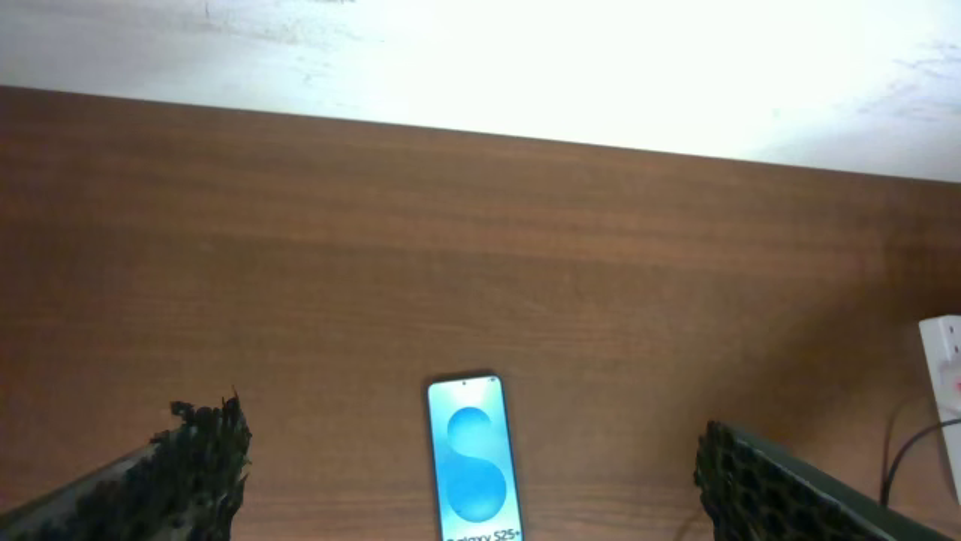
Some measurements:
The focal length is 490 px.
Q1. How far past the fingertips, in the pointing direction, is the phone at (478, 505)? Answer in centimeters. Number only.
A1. 23.6

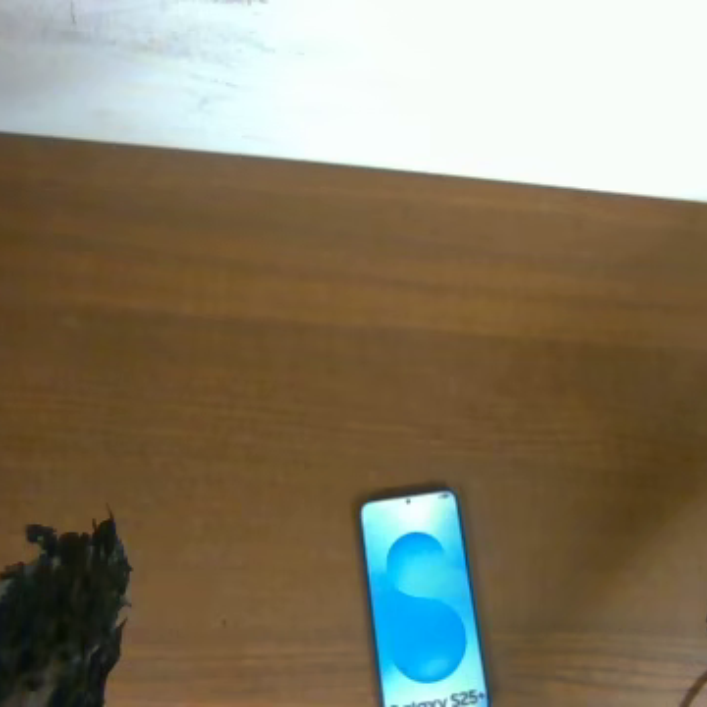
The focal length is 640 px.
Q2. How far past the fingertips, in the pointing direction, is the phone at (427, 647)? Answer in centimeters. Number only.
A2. 24.3

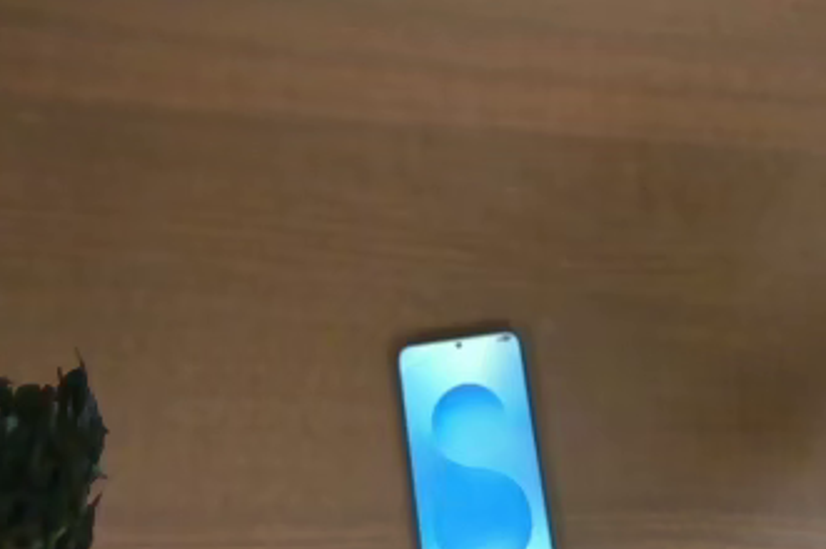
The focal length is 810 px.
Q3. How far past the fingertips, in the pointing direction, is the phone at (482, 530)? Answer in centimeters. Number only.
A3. 24.3

